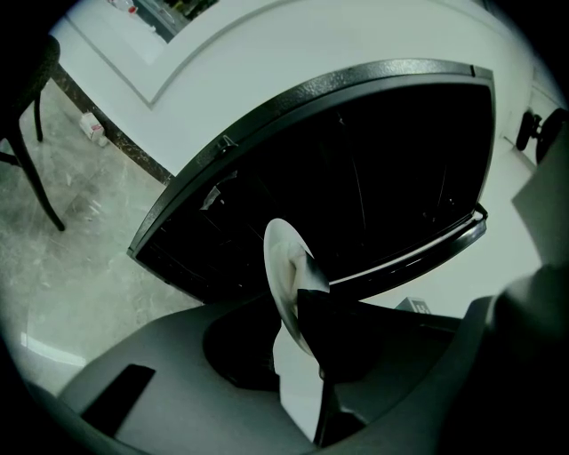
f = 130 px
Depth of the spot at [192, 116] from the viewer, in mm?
331 millimetres
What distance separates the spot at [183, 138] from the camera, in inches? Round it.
15 inches
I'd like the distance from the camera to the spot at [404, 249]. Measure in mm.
270 millimetres
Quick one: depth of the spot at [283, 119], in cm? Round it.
11 centimetres
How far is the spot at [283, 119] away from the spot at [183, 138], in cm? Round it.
53 centimetres
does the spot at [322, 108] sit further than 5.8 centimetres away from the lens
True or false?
True
